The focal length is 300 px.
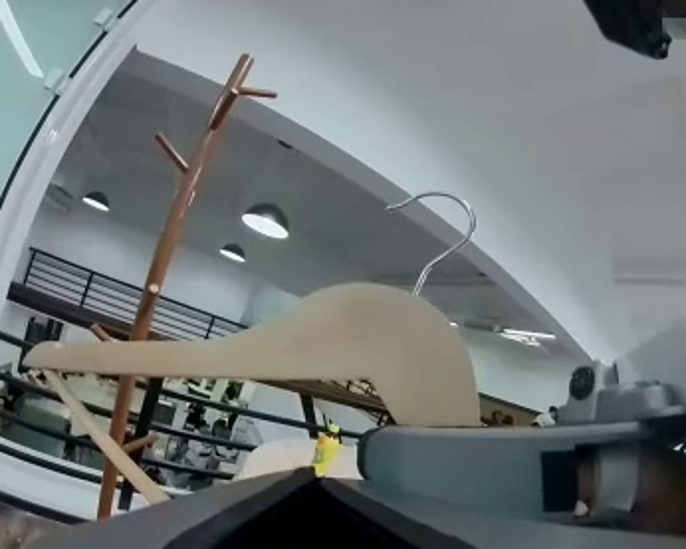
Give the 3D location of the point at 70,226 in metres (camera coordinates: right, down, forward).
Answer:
(-5.609, -1.243, 4.869)

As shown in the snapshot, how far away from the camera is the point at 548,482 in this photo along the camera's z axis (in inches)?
2.85

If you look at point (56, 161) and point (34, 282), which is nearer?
point (56, 161)

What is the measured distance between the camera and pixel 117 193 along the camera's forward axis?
5188 millimetres

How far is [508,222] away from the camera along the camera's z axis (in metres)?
2.344

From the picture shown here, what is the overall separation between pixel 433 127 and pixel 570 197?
1851 mm

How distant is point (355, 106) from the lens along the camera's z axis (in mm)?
1685

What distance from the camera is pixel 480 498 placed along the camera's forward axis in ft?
0.252

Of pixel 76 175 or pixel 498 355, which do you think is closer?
pixel 76 175

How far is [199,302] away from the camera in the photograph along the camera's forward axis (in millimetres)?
6213

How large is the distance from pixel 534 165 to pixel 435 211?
55.65 inches

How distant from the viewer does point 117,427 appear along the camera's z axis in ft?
1.514

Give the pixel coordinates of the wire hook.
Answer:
(472,222)

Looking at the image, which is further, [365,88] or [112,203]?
[112,203]

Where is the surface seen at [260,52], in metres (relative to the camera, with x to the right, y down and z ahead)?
(-0.404, -1.205, 1.423)

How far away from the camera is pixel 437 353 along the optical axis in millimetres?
125

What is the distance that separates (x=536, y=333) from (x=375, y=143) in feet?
20.690

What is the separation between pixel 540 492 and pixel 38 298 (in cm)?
156.3
